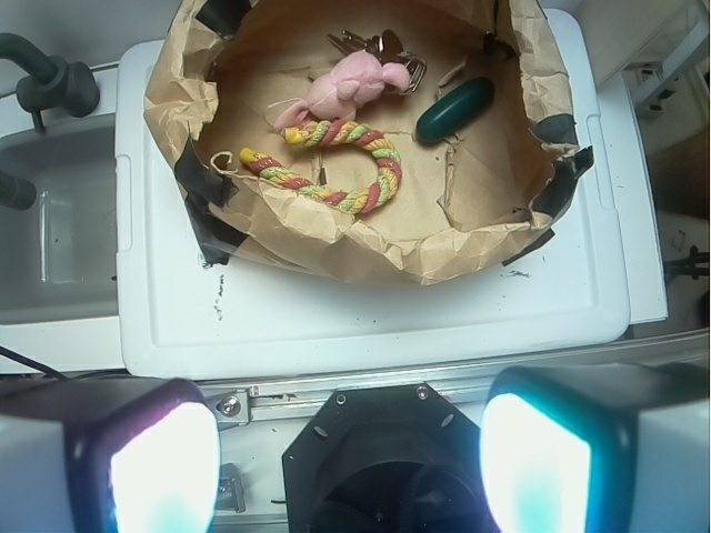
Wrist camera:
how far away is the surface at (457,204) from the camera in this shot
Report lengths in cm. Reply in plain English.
The surface at (457,204) lies at roughly 29.8 centimeters from the camera.
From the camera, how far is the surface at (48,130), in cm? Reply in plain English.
Measured from the camera, the surface at (48,130) is 32.3 centimeters away.
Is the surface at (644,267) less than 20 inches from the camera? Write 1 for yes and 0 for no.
1
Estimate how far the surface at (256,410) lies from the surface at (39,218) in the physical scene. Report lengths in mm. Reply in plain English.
Going straight from the surface at (39,218) to the surface at (256,410) covers 264 millimeters.
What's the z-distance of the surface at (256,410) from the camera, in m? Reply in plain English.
In this image, the depth of the surface at (256,410) is roughly 0.295 meters.
